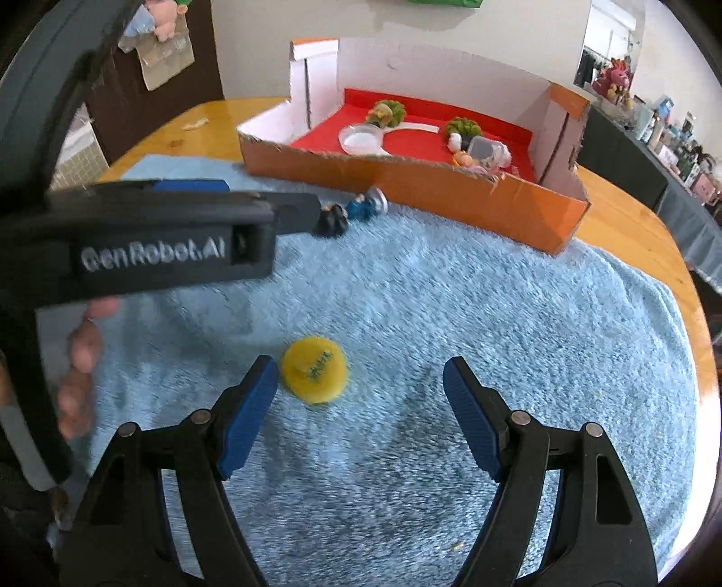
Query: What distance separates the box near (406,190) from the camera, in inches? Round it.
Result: About 7 inches from the camera.
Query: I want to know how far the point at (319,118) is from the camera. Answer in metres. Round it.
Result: 0.29 metres.
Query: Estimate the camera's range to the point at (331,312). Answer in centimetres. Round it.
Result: Close to 15 centimetres.
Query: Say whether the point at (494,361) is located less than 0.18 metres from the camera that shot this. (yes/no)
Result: Yes
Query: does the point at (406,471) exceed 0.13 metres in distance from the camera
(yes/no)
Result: No
